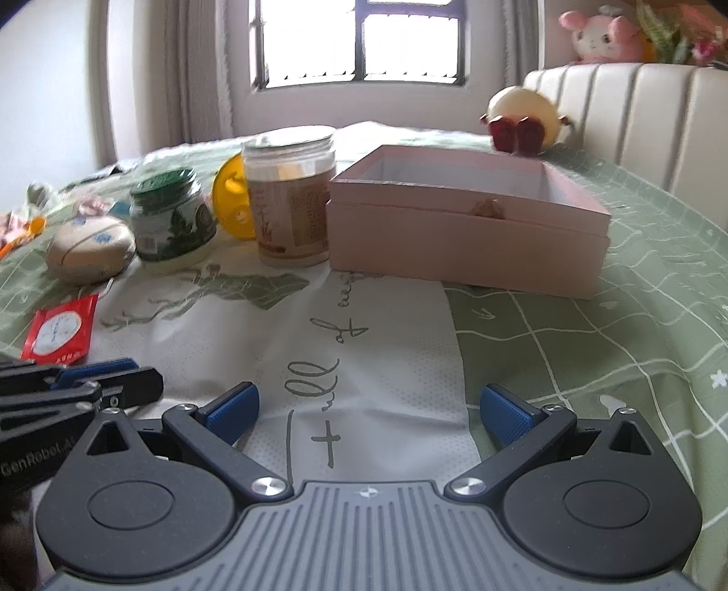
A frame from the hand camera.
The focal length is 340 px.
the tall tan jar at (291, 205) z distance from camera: 23 cm
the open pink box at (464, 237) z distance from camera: 21 cm
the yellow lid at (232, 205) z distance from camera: 29 cm
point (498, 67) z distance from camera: 161 cm
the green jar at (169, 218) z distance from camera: 25 cm
